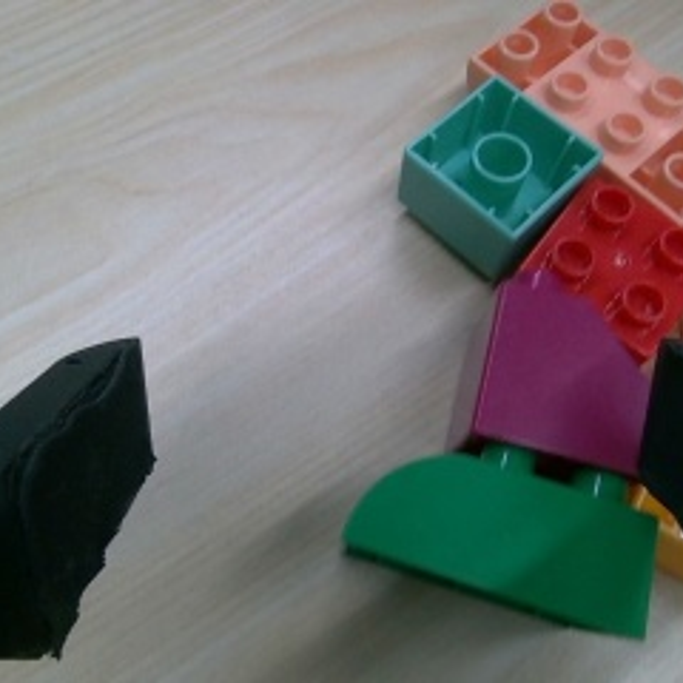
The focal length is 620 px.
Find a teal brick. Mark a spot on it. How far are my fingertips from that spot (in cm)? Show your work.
Where the fingertips would meet: pixel (393, 382), depth ≈ 11.4 cm
Teal brick: pixel (493, 169), depth ≈ 14.3 cm
Forward = object depth - fingertip depth = 14.3 - 11.4 = 2.9 cm
Right of the fingertips ≈ 2.6 cm
Down from the fingertips ≈ -4.8 cm
Distance = √(forward² + right² + down²) = √(2.9² + 2.6² + (-4.8)²) = 6.2 cm
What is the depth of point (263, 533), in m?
0.127
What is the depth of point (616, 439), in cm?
9.2
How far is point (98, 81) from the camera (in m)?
0.172
